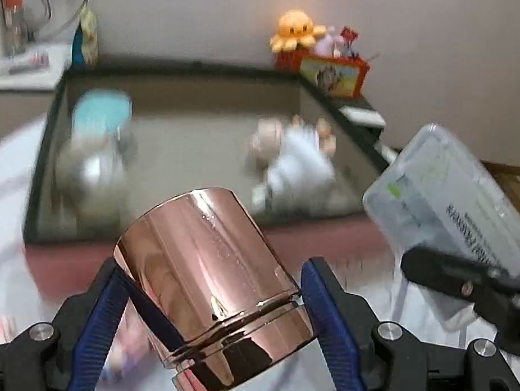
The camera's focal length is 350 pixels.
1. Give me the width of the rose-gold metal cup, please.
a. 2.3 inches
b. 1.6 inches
b.
